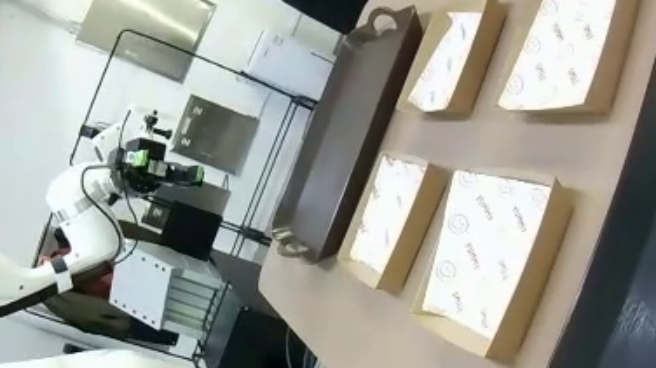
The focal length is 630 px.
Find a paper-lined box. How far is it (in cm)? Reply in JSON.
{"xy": [566, 61], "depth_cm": 49.6}
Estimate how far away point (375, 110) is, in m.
0.819
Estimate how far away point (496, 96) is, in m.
0.601
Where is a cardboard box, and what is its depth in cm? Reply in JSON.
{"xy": [503, 227], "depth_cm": 49.8}
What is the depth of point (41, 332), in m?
4.099
